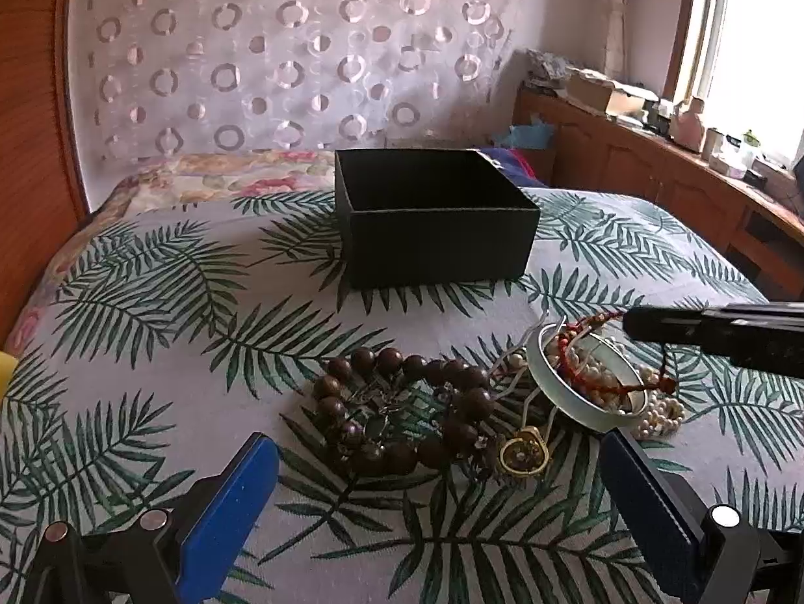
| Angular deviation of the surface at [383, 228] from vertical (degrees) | 2 |
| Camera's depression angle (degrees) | 39 |
